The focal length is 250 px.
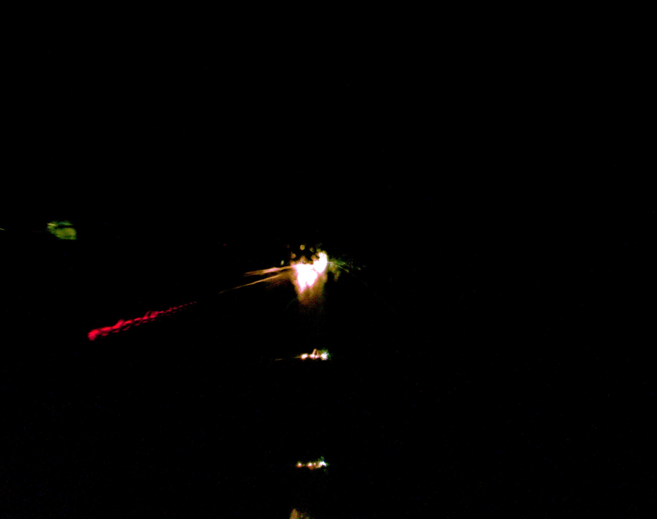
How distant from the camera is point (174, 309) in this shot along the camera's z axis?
3465mm

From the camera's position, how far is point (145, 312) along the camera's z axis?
119 inches

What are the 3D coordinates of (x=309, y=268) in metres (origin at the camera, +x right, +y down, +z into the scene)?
(-3.23, 1.38, 33.59)

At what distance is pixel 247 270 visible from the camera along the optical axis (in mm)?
18428

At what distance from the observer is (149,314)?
305cm

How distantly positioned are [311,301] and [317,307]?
3.72ft

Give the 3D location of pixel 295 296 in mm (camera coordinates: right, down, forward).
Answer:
(-1567, 1579, 10230)

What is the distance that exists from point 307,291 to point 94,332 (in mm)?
9664

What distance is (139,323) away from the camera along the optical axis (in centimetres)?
284

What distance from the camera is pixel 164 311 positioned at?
10.8ft

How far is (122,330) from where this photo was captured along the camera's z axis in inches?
104

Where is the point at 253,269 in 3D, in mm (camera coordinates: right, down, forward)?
(-6416, 944, 19860)

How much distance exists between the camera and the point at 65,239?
654 cm

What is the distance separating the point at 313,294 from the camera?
35.0ft
